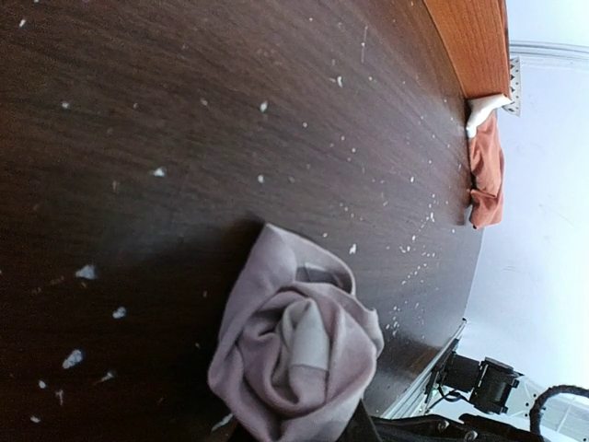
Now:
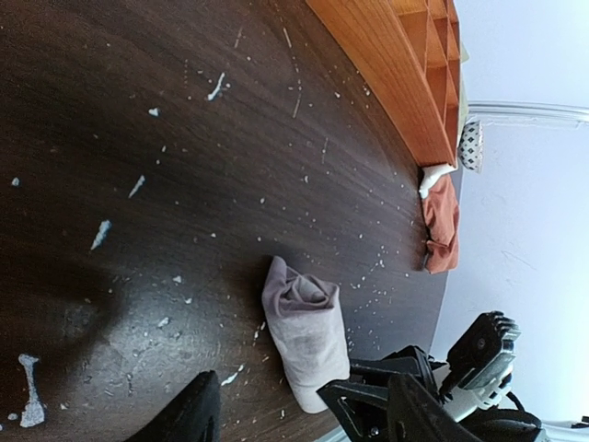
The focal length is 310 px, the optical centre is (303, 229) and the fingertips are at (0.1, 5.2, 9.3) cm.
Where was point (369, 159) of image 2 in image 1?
[419, 74]
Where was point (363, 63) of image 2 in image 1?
out of view
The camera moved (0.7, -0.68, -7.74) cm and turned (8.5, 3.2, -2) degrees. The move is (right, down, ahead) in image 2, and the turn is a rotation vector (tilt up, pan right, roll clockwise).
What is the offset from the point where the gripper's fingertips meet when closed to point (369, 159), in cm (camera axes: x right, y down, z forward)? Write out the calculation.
Match in image 1: (419, 74)
Lens distortion: too large to triangulate
Depth ~ 25.7 cm
Right of the camera ~ 5.7 cm
Down from the camera ~ -6.0 cm
From the fingertips = (right, down, depth) - fingertips = (5.7, -6.0, 25.7) - (0.1, 5.2, 9.3) = (5.6, -11.2, 16.4) cm
Would closing now pinch that exact spot? no
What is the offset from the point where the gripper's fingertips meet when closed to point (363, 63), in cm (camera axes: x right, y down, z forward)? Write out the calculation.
Match in image 1: out of view, so can't triangulate
Depth ~ 21.4 cm
Right of the camera ~ 4.7 cm
Down from the camera ~ -13.0 cm
From the fingertips = (right, down, depth) - fingertips = (4.7, -13.0, 21.4) - (0.1, 5.2, 9.3) = (4.6, -18.2, 12.1) cm
Would closing now pinch that exact spot? no
